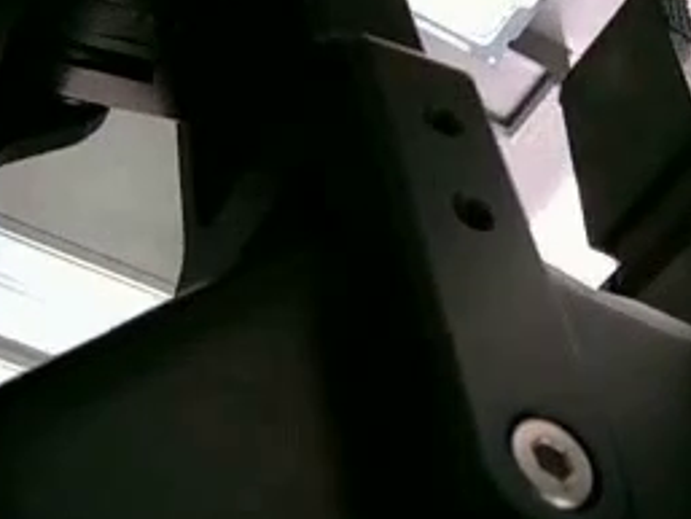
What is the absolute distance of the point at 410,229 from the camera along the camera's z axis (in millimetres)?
80

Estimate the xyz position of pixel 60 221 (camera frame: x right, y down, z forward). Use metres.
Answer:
(-0.055, -0.008, 0.212)

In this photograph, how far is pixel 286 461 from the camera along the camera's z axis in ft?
0.23

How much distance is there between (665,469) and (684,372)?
0.48 inches

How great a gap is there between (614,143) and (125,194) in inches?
3.92

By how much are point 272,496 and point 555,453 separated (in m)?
0.02

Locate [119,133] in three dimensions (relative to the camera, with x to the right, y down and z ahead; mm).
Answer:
(-41, -23, 196)

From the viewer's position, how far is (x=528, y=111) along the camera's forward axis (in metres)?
0.17

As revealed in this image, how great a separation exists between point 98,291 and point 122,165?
0.04 metres

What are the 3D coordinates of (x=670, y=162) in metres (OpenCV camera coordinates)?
(0.041, -0.012, 0.133)

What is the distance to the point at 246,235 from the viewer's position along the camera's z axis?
104 mm

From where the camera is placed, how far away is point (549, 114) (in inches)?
7.26

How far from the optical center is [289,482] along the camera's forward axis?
0.07m

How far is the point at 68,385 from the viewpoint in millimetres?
69

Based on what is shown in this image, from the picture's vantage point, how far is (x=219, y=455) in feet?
0.23

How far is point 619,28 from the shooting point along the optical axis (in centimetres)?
15.3

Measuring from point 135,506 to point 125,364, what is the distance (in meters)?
0.01

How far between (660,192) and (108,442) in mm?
90
